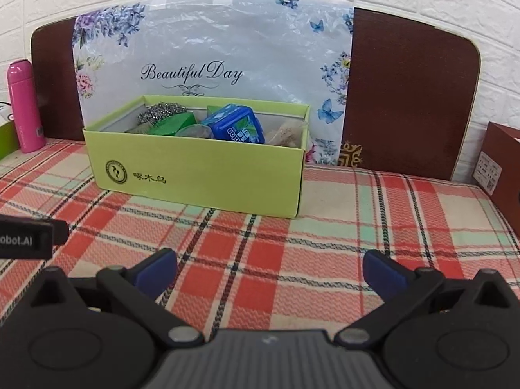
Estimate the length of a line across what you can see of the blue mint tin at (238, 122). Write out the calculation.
Real size ≈ 6.9 cm
Opposite edges: (205, 119), (260, 125)
Size in pixels = √((260 - 205)² + (125 - 119)²) = 55 px
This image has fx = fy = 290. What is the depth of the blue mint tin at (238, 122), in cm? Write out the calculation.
Depth = focal length · real size / size in pixels = 290 · 6.9 / 55 = 36.4 cm
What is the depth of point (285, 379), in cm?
4.4
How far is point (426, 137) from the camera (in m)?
0.408
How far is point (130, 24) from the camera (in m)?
0.383
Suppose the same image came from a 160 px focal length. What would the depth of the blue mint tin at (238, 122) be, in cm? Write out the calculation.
Depth = focal length · real size / size in pixels = 160 · 6.9 / 55 = 20.1 cm
